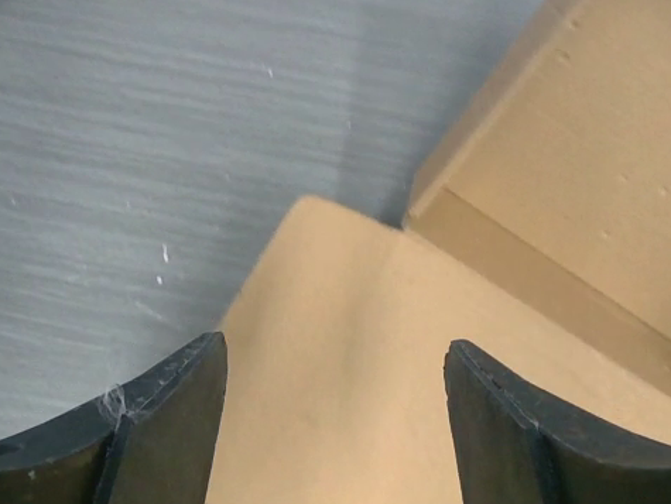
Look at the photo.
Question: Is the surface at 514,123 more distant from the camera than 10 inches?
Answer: yes

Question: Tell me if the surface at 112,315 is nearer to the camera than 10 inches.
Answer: no

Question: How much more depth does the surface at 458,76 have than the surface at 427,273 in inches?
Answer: 4.1 inches

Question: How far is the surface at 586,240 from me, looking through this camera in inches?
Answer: 13.4 inches

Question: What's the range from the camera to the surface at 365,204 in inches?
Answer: 14.6 inches

